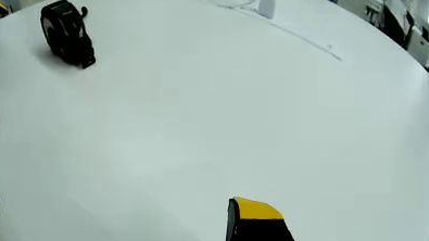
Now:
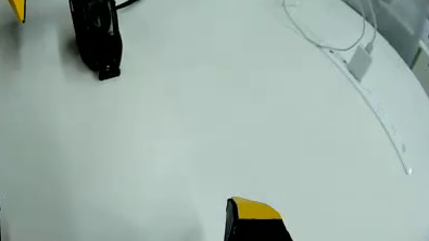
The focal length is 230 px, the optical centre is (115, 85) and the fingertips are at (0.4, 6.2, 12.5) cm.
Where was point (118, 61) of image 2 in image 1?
[92, 52]
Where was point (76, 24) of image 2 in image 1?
[50, 37]
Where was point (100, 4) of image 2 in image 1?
[71, 14]
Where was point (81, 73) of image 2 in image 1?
[67, 69]
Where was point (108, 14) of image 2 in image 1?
[77, 20]
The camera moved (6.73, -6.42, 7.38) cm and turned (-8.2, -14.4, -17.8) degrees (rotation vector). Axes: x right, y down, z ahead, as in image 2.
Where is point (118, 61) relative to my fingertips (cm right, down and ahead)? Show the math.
Match in image 1: (92, 52)
Lens distortion: small
Corrected for the turn = (92, 52) rotated by (8.2, 14.4, 17.8) degrees = (167, 21)
Shift in x = 167 − 118 = 49 px
Pixels from centre = 167 − 115 = 52 px
Depth = (focal length × move right − pixels from centre × move ahead) / shift = (230 × 6.73 − 52 × 7.38) / 49 = (1547.9 − 383.76) / 49 = 1164.14 / 49 = 23.8 cm
Right of the camera = (x − centre x) × depth / focal length = (118 − 115) × 23.8 / 230 = 0.3 cm
Down from the camera = (y − centre y) × depth / focal length = (61 − 85) × 23.8 / 230 = -2.5 cm
Offset = (right, down, depth) − fingertips = (0.3, -2.5, 23.8) − (0.4, 6.2, 12.5) = (-0.1, -8.7, 11.3) cm
Would closing now pinch that exact spot? no
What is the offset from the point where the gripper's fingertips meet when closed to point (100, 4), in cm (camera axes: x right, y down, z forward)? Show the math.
Match in image 1: (71, 14)
Lens distortion: small
Corrected for the turn = (71, 14) rotated by (8.2, 14.4, 17.8) degrees = (158, -25)
Shift in x = 158 − 100 = 58 px
Pixels from centre = 158 − 115 = 43 px
Depth = (focal length × move right − pixels from centre × move ahead) / shift = (230 × 6.73 − 43 × 7.38) / 58 = (1547.9 − 317.34) / 58 = 1230.56 / 58 = 21.2 cm
Right of the camera ≈ -1.4 cm
Down from the camera ≈ -7.8 cm
Offset = (right, down, depth) − fingertips = (-1.4, -7.8, 21.2) − (0.4, 6.2, 12.5) = (-1.8, -14.0, 8.7) cm
Would closing now pinch that exact spot? no
